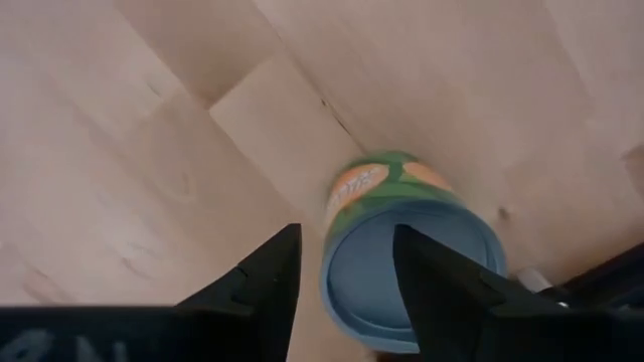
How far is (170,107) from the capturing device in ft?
0.50

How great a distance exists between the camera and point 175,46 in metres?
0.14

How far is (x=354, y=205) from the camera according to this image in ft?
0.38

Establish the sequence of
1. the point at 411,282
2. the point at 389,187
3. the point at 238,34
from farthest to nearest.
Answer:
the point at 238,34
the point at 389,187
the point at 411,282

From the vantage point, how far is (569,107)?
0.478 feet

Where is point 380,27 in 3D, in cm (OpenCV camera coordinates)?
(2.4, -6.5, 13.7)

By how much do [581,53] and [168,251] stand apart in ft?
0.72

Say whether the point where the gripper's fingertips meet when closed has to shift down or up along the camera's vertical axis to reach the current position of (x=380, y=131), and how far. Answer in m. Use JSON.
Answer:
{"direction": "up", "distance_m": 0.042}

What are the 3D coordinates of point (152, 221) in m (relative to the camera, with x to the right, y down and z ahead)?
(-0.091, 0.021, 0.173)

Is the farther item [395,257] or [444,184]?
[444,184]

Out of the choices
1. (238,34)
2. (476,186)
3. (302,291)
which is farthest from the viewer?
(302,291)

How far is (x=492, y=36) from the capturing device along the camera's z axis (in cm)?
13.7

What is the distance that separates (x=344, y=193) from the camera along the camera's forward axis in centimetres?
13.2

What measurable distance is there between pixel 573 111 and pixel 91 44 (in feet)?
0.71

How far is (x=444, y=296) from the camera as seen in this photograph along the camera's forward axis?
0.07 m

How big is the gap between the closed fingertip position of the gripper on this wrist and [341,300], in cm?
2.8

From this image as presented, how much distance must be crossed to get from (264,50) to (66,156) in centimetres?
11.3

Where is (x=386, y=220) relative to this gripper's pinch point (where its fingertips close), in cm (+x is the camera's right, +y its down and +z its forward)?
(1.1, -0.5, 0.4)

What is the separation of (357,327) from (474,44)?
4.90 inches

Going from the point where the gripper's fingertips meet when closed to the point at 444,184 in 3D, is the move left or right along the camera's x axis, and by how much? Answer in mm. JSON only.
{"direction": "right", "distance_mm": 38}

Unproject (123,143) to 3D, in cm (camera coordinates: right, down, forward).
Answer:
(-9.7, -1.9, 15.9)

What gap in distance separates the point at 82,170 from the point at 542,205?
232 millimetres

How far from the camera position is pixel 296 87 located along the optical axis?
147 millimetres

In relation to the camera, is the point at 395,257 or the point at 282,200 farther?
the point at 282,200

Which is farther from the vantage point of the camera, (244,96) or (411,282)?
(244,96)

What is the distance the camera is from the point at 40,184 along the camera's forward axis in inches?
6.60

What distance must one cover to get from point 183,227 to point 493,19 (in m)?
0.17
